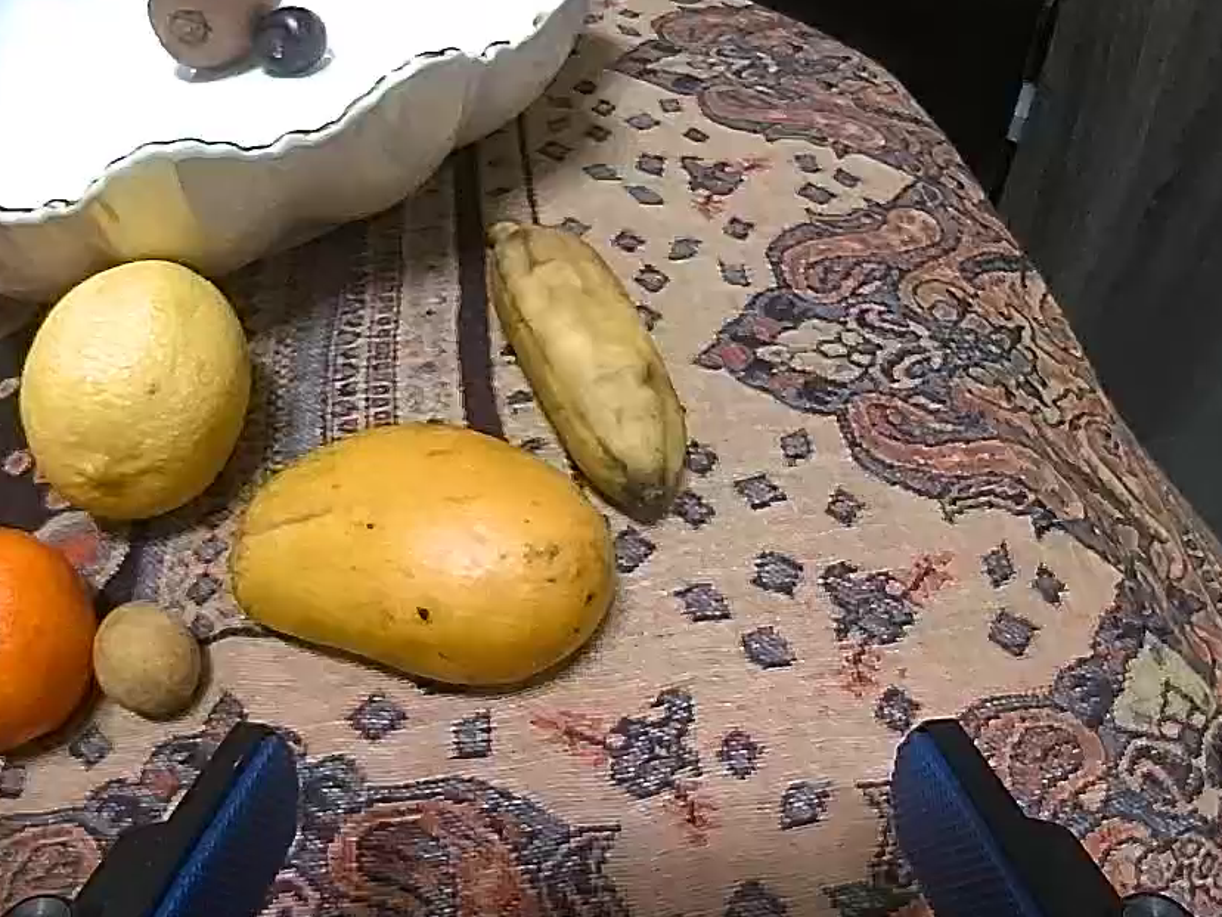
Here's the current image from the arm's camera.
Operator: If this photo were rotated 180 degrees, which side would the white bowl @ (x=27, y=149) be on, left or right? Return JSON.
Robot: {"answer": "right"}
Operator: If a grasp were aimed at the exact centre of this view, on which side of the white bowl @ (x=27, y=149) would the gripper close, left or right? Return JSON.
Robot: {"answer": "right"}
Operator: If the photo were rotated 180 degrees, would the large lemon @ (x=140, y=369) be to the left or right of the banana @ (x=592, y=363)? Return JSON.
Robot: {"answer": "right"}
Operator: To help someone find the large lemon @ (x=140, y=369), should I tell them to look right of the banana @ (x=592, y=363) in the image? Return JSON.
Robot: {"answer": "no"}
